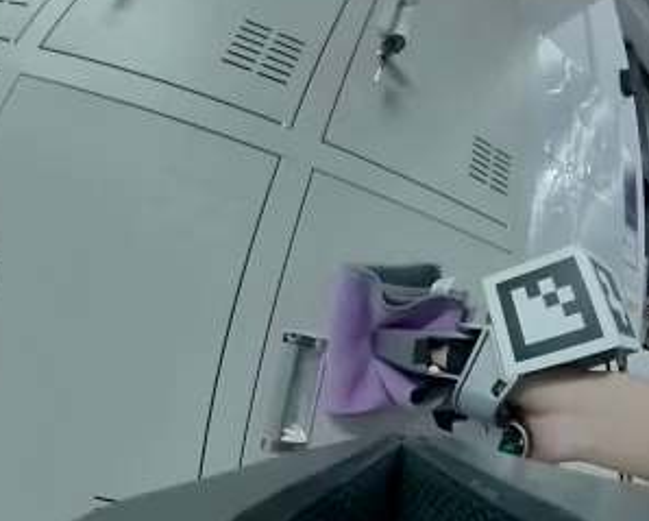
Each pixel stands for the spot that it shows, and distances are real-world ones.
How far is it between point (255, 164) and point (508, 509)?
28.9 centimetres

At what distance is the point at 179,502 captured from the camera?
6.7 cm

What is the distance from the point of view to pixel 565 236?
508mm

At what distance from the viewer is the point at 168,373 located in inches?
9.71

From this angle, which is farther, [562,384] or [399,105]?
[399,105]

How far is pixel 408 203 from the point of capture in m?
0.328

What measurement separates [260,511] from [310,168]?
27.6cm

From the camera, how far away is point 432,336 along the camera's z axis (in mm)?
219

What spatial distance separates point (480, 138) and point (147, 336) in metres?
0.414

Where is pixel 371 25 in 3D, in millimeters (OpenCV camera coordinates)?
(45, -279, 343)

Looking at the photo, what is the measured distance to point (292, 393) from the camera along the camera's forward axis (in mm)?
272

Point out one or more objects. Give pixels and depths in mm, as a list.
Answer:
- cloth (351, 347): 281 mm

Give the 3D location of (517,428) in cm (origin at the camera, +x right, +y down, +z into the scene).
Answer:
(11.7, 10.6, 16.6)

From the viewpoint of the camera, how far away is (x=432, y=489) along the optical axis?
0.079 meters

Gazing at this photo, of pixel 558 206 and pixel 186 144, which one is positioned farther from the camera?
pixel 558 206

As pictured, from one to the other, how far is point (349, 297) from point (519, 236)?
25.1cm

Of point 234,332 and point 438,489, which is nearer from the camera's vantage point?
point 438,489

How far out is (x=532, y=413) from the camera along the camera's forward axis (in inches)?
6.31
